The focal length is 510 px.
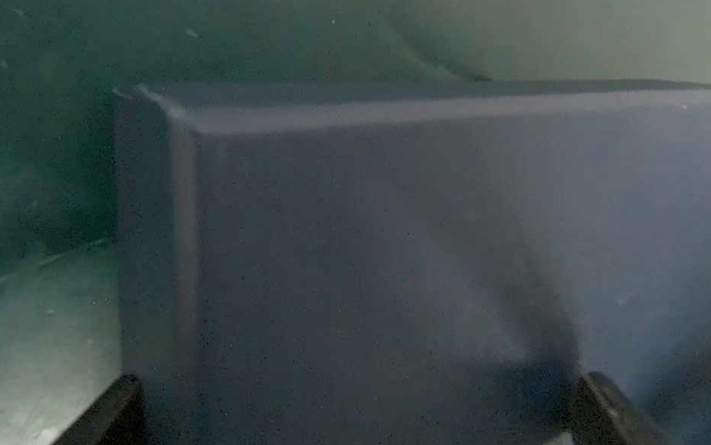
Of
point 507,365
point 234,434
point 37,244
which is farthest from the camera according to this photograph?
point 37,244

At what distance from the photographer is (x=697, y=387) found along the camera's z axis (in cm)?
12.3

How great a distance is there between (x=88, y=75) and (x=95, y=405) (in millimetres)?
62

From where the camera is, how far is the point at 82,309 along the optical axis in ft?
0.395

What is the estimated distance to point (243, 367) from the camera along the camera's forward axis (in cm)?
6.8

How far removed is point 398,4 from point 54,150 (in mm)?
97

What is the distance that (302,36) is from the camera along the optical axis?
0.130 m

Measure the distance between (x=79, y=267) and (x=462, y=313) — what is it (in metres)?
0.086

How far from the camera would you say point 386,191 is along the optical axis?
7.2 cm

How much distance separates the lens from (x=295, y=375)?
7.2 cm

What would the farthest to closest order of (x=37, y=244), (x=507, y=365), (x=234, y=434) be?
(x=37, y=244)
(x=507, y=365)
(x=234, y=434)

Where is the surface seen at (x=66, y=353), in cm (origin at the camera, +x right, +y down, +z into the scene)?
(-6.5, 2.6, 12.2)

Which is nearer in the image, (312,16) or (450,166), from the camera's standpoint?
(450,166)

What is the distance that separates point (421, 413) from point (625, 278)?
49 millimetres

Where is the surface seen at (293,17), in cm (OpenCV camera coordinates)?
(-1.7, -5.1, 12.8)

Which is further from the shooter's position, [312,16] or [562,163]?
[312,16]

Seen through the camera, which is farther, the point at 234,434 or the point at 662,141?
the point at 662,141

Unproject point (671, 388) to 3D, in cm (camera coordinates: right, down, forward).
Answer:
(6.9, 3.3, 11.7)

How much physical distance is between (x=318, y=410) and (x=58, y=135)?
7.9 cm

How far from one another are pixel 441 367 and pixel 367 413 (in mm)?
13

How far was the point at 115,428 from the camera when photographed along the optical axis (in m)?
0.091

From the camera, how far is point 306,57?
0.132 meters

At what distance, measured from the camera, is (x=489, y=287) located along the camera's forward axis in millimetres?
85
